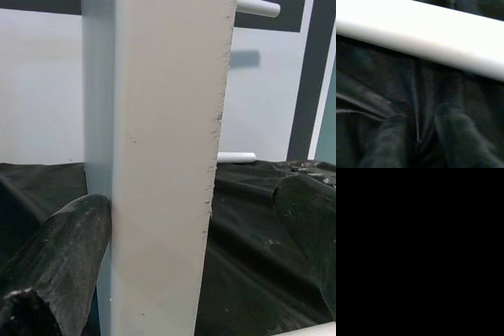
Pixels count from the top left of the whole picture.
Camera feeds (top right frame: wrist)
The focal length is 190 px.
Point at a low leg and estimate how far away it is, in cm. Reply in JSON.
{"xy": [442, 33], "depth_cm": 8.5}
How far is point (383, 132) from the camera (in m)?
0.07
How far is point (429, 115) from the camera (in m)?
0.10
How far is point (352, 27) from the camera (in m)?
0.09
